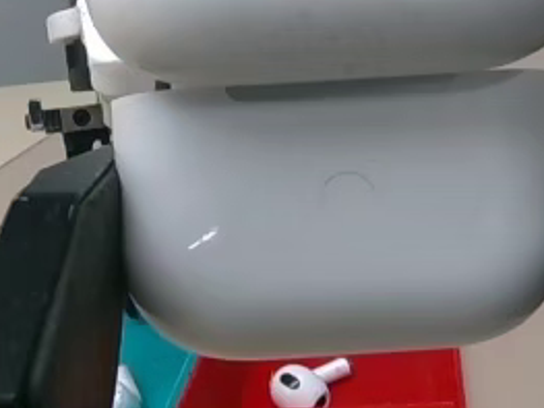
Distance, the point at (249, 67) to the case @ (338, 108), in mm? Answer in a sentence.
I get 12 mm.
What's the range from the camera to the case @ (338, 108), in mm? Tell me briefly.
About 87 mm from the camera.
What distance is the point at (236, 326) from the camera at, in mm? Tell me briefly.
Roughly 89 mm.
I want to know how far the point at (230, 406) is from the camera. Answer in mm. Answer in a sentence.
I'd estimate 251 mm.
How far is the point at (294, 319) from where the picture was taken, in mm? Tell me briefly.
89 mm or so.
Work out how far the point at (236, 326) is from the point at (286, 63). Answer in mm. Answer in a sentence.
They're about 29 mm apart.
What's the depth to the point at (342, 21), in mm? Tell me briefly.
77 mm from the camera.
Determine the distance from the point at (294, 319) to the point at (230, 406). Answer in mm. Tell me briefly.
Looks like 170 mm.
